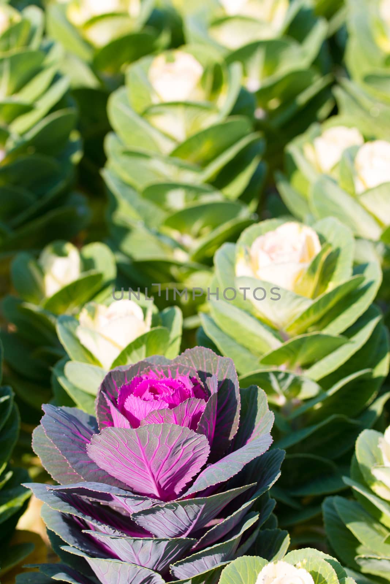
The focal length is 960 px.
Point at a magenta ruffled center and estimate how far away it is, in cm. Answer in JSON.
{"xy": [156, 398], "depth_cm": 59.1}
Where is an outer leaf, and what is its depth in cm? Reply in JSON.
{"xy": [151, 457], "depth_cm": 56.8}
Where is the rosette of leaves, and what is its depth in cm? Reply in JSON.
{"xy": [181, 165], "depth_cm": 91.2}
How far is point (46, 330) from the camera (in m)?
0.888
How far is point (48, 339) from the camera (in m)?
0.895
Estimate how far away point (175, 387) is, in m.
0.598
